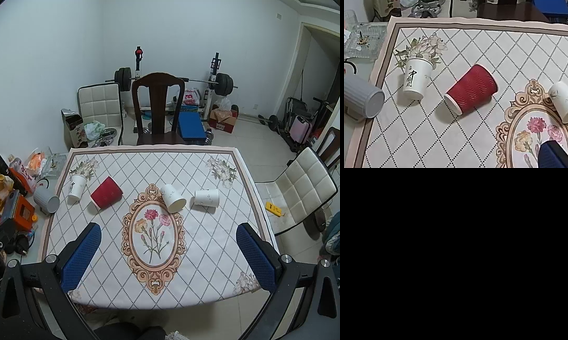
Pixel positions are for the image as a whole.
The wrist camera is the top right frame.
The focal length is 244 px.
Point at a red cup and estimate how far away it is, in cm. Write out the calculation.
Position in the image: (471, 89)
Edges: (458, 80), (482, 106)
Size in pixels = √((482 − 458)² + (106 − 80)²) = 35 px
Physical size ≈ 8.6 cm
Depth = focal length × physical size ÷ size in pixels = 244 × 8.6 ÷ 35 = 60.0 cm
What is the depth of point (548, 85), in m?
0.616
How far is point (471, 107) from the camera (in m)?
0.562
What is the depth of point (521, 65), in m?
0.664
